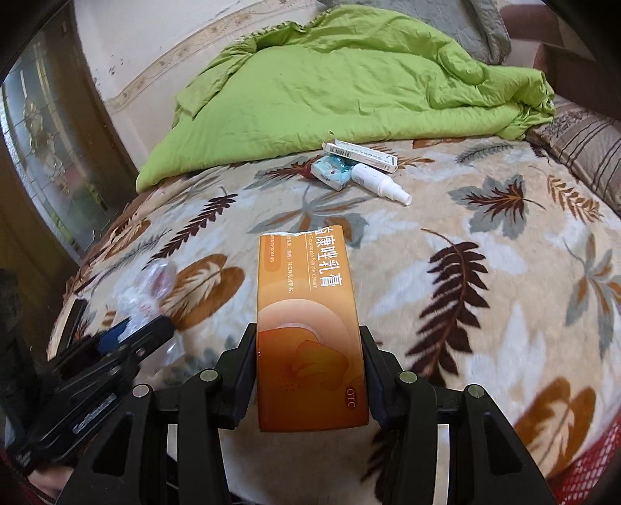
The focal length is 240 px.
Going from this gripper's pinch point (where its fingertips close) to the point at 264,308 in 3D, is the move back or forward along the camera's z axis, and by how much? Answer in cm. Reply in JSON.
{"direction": "back", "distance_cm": 2.3}

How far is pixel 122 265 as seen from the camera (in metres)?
0.373

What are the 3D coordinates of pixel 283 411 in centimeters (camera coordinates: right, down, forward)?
(-0.9, 5.7, 8.3)

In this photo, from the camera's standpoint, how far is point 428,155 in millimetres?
347

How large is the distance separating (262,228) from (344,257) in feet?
0.712

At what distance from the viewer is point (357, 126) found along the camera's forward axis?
43.1 cm

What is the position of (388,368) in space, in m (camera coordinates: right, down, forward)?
(0.032, 0.038, 0.082)

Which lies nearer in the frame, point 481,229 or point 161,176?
point 481,229

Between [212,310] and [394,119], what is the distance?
1.597ft

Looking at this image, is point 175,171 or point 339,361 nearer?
point 339,361

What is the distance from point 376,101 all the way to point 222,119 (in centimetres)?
39.4

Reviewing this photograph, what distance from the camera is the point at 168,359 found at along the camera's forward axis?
0.160 meters

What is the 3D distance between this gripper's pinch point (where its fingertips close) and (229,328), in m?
0.103

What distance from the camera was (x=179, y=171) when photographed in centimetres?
58.6

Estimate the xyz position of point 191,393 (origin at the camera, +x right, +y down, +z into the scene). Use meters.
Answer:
(-0.037, 0.041, 0.063)

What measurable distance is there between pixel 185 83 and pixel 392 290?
1.140 metres

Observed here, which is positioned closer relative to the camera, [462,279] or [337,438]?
[337,438]

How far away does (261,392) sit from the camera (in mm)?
88

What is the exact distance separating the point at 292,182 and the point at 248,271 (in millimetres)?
202

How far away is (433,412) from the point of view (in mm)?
56

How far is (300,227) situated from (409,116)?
370 mm

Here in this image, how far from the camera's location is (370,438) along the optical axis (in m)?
0.117

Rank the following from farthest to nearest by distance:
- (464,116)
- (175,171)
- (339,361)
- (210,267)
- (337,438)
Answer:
(175,171)
(464,116)
(210,267)
(337,438)
(339,361)

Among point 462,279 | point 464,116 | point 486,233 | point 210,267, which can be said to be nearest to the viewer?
point 462,279

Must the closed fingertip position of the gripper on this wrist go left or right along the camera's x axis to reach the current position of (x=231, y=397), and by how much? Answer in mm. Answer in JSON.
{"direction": "left", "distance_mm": 26}

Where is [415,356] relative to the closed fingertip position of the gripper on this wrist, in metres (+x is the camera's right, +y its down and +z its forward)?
(0.073, 0.023, 0.013)

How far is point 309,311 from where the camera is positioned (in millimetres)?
103
